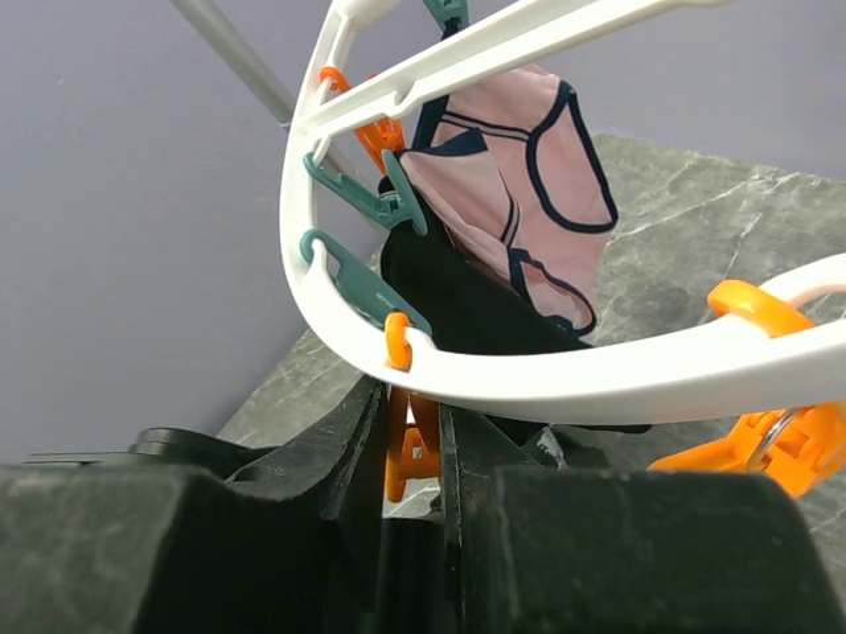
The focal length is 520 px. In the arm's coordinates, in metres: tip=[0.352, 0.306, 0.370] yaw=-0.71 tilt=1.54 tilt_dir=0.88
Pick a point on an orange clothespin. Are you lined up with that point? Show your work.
Orange clothespin: pixel (411, 441)
Going straight down, the gripper lands at: (414, 378)
Error right in the image: about -0.001 m
Error up in the image: about -0.018 m
Image right, in the arm's axes = (cos(yaw), sin(yaw)) = (cos(-0.71), sin(-0.71)) = (0.758, -0.652)
Image up, in the arm's axes = (-sin(yaw), cos(yaw)) = (0.652, 0.758)
Move = error right * image right + error up * image up = -0.001 * (0.758, -0.652) + (-0.018) * (0.652, 0.758) = (-0.012, -0.013) m
New position = tip + move = (0.352, 0.306) + (-0.012, -0.013) = (0.340, 0.293) m
Distance to move = sqrt((-0.012)^2 + (-0.013)^2) = 0.018 m
Lined up (within 0.02 m)? 0.018 < 0.02, so yes
